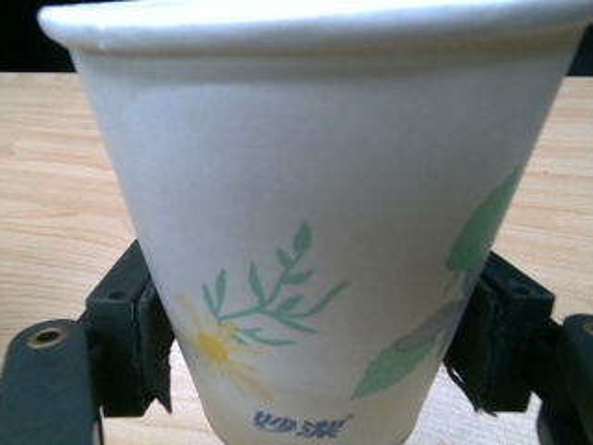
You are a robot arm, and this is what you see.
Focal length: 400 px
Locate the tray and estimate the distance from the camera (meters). Tray not visible
In this picture, how far from the camera is the surface at (47,227) (meters)? About 0.272 m
If I'm looking through this camera, how far away is the single paper cup near (319,230) (meters)? About 0.047 m
What's the 3D distance the surface at (73,165) to the surface at (188,104) (meters)? About 0.346 m
